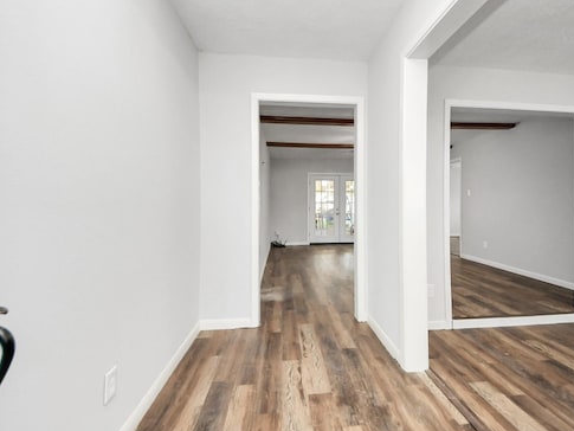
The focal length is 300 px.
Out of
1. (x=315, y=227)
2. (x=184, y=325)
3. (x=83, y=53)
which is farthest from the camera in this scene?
(x=315, y=227)

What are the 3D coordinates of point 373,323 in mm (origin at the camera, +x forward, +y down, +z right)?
(2573, 919, 748)

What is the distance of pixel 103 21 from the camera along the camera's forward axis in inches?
49.2

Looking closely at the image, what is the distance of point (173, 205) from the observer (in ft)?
6.78

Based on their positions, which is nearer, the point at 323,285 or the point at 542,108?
the point at 542,108

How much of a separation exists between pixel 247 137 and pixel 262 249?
7.16ft

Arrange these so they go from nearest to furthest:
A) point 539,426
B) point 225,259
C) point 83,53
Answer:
point 83,53, point 539,426, point 225,259

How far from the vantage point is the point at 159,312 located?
6.08 ft

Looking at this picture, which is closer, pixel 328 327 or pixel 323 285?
pixel 328 327

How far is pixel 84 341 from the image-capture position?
3.91 ft

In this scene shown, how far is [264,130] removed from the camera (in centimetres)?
503

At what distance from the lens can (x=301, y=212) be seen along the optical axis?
27.3 feet

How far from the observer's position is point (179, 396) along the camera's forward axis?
1.84m

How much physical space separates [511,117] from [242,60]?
377 cm

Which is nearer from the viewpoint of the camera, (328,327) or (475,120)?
(328,327)

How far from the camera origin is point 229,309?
2.77 metres

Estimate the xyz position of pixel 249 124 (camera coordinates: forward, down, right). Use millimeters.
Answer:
(2688, -801, -321)

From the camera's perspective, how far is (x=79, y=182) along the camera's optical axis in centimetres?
114

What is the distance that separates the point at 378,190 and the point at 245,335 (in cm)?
163

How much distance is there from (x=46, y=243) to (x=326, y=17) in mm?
2082

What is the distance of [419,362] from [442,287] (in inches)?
37.4

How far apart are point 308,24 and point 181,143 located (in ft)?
4.14

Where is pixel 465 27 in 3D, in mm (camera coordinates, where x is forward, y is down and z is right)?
(2044, -1358, 1297)
